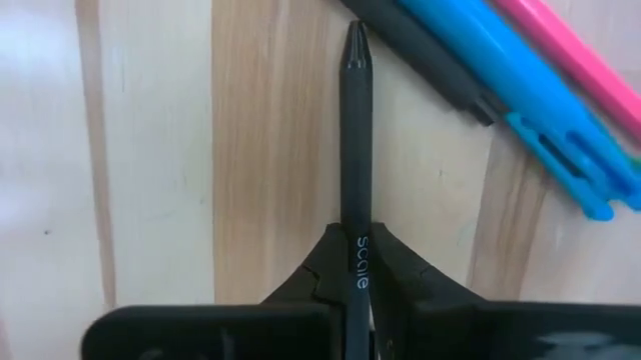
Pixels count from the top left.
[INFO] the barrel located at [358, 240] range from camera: 4 in.
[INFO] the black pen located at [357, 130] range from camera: 4 in.
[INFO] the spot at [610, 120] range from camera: 4 in.
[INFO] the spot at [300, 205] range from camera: 4 in.
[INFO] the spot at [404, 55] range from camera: 4 in.
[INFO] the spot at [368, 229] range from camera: 4 in.
